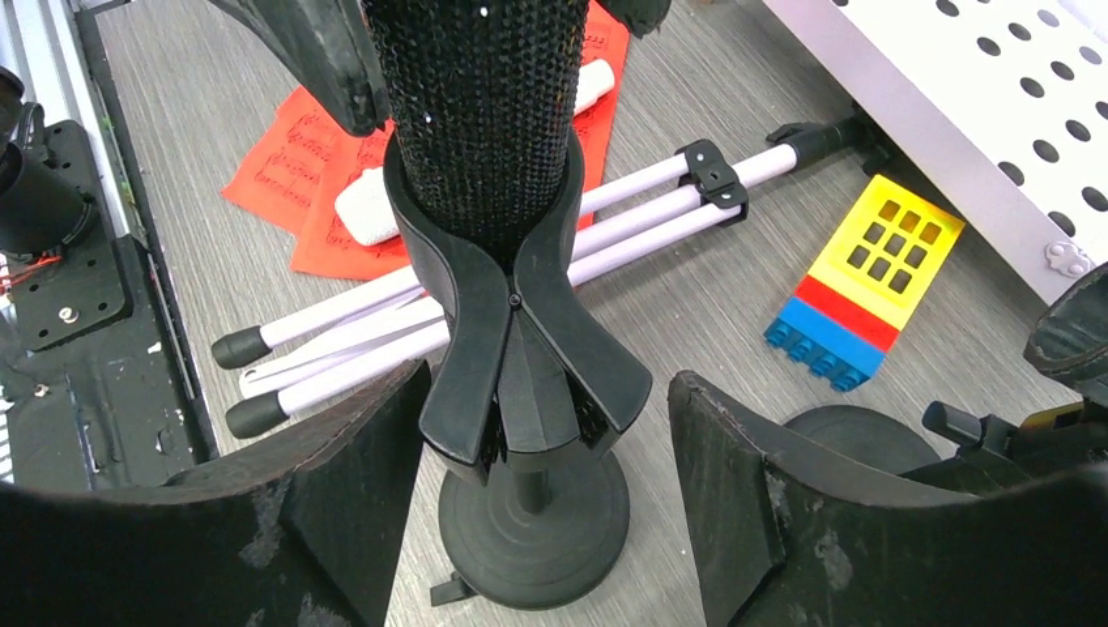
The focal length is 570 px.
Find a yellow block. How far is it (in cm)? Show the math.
Position in the image: (882, 257)
Edge pixels: (843, 222), (933, 278)
Span in pixels = sqrt((933 - 843)^2 + (278 - 222)^2) = 106 px
Real span: about 6.3 cm
Distance from the camera = focal length * real span / span in pixels = 570 * 6.3 / 106 = 33.9 cm
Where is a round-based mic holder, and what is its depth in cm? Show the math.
Position in the image: (540, 391)
Edge pixels: (437, 377), (626, 350)
Span in pixels = sqrt((626 - 437)^2 + (377 - 350)^2) = 191 px
Real span: about 4.0 cm
Distance from the camera = focal length * real span / span in pixels = 570 * 4.0 / 191 = 11.9 cm
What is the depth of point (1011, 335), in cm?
36.7
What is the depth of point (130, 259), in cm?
41.2
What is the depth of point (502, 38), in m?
0.089
